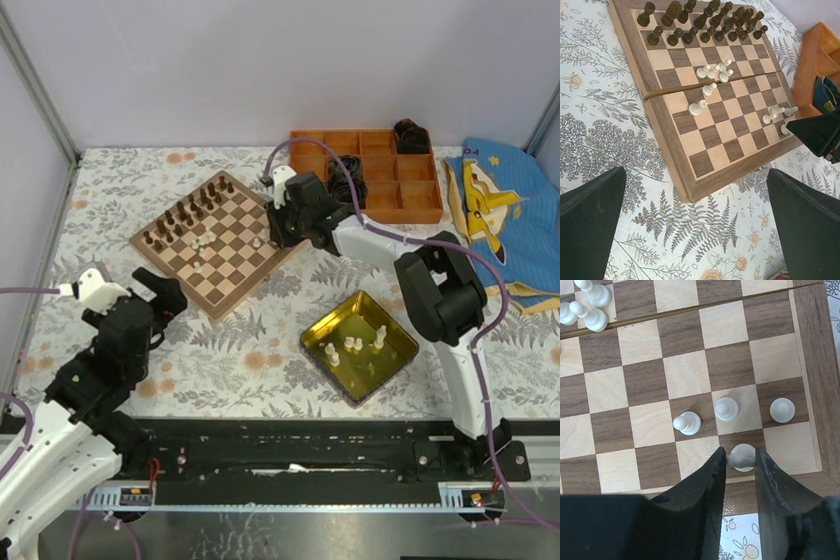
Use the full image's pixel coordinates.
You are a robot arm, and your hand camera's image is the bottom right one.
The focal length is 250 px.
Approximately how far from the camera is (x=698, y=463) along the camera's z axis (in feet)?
0.576

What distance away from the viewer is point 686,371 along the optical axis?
179 millimetres

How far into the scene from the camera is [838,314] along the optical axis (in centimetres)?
17.4

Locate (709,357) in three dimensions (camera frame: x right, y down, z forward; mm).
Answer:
(8, -42, 174)

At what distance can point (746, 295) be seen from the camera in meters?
0.168

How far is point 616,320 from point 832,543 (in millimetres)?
199

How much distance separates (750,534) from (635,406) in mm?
128

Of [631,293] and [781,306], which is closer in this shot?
[781,306]

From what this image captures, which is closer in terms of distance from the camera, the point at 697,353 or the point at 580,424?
the point at 697,353

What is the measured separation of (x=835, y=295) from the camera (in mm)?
175

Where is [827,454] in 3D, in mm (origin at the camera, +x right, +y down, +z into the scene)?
(82, 22, 151)

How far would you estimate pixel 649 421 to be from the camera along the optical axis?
0.186m

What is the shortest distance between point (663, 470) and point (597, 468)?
2.02 inches

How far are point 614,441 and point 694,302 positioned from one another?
114 millimetres

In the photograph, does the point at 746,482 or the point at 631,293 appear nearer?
the point at 746,482

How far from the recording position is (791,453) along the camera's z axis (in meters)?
0.158

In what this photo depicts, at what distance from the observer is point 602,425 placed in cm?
19.6
